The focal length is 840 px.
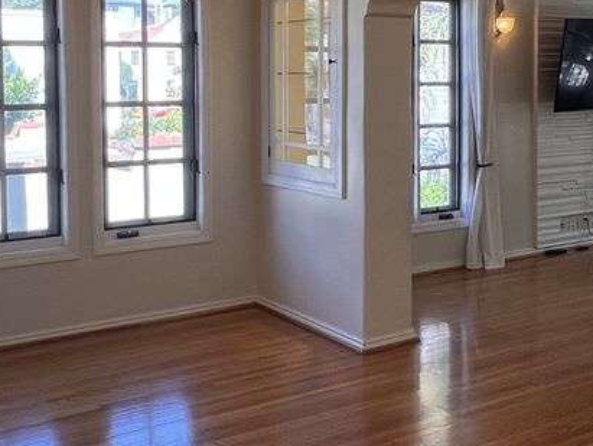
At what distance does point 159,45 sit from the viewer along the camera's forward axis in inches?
215

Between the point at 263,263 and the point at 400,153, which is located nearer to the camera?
the point at 400,153

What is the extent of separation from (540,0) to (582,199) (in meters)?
1.86

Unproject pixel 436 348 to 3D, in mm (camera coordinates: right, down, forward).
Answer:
(822, 722, 5055)

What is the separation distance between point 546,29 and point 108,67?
391cm

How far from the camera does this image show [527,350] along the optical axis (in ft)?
16.5

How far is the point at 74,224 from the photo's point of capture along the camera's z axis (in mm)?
5263

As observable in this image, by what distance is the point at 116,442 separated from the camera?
3.87 metres

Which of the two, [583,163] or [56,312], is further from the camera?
[583,163]

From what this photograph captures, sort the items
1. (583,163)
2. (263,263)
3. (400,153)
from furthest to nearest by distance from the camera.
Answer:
(583,163) → (263,263) → (400,153)

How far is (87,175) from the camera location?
5281 mm

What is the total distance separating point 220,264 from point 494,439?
2.52 m

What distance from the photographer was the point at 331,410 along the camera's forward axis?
4176mm

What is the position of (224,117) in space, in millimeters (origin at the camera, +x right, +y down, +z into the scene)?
(-488, -720, 5693)

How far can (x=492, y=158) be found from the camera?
6.91 metres

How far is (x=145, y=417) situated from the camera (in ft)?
13.6

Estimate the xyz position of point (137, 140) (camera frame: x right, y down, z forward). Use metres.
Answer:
(-1.03, -0.54, 5.49)

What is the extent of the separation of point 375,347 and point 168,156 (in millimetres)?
1846

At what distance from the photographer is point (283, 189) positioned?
18.3 ft

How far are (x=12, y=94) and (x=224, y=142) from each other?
1.41m

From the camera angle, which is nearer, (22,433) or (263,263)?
(22,433)

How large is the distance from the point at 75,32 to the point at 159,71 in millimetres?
621

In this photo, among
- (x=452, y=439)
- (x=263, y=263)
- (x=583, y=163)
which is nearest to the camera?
(x=452, y=439)
